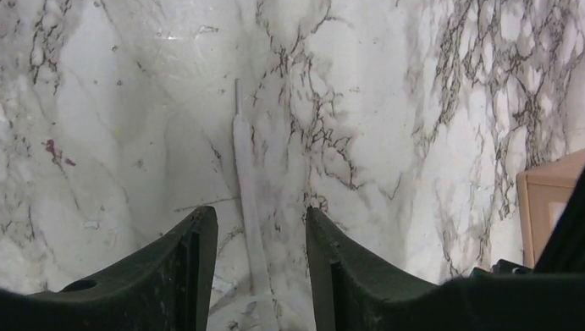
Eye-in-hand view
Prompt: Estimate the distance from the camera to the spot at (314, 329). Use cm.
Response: 20.7 cm.

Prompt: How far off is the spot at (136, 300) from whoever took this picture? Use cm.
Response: 6.5 cm.

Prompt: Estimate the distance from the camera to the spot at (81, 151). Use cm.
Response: 15.2 cm.

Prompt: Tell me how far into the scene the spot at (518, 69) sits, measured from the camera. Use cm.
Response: 27.1 cm.

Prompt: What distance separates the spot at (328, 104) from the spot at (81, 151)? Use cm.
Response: 12.4 cm.

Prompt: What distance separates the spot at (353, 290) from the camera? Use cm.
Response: 6.9 cm.

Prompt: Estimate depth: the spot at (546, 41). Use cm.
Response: 28.2 cm.

